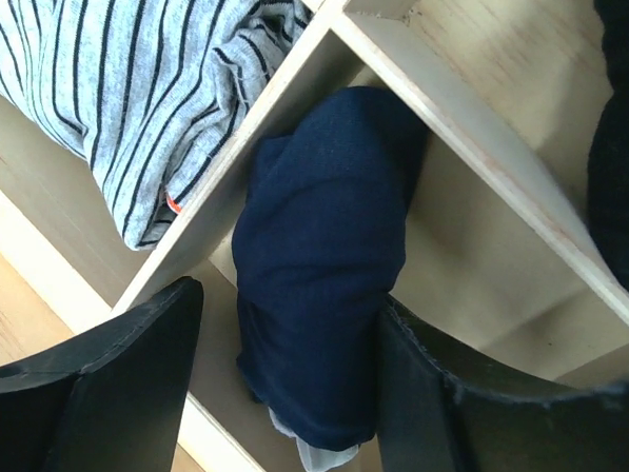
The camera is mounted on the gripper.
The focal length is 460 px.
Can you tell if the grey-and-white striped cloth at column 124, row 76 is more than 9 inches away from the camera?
no
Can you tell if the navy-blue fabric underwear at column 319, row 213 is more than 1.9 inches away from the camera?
yes
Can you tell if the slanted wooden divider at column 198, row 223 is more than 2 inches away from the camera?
yes
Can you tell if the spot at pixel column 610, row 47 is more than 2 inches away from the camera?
yes
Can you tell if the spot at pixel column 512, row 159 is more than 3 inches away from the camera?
yes
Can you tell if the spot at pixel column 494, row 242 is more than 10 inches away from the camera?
no
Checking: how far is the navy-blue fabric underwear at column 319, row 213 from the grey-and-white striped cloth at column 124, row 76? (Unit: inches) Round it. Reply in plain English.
The distance of the navy-blue fabric underwear at column 319, row 213 from the grey-and-white striped cloth at column 124, row 76 is about 2 inches.
